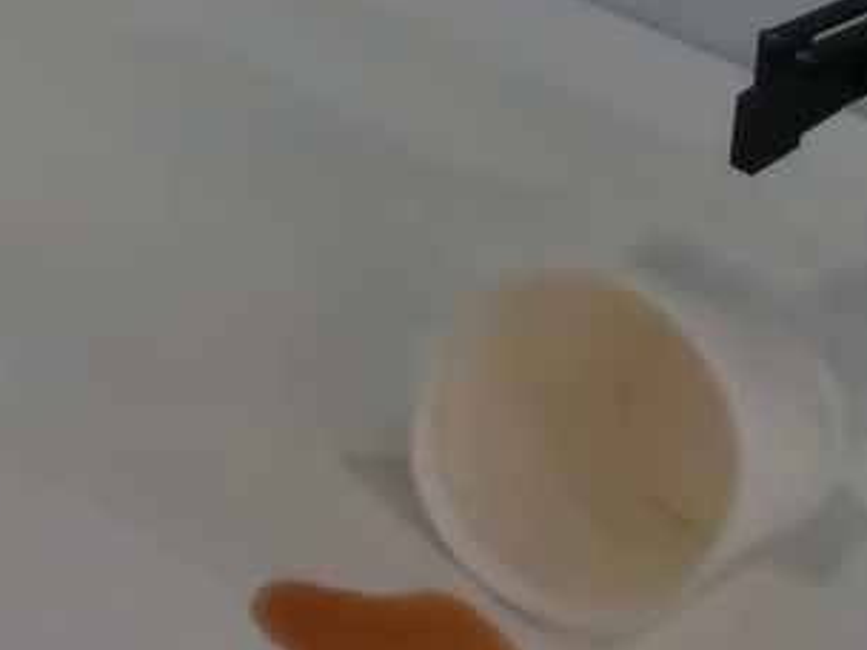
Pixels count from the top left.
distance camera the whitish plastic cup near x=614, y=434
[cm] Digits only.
39.0
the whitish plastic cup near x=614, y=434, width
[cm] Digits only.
9.0
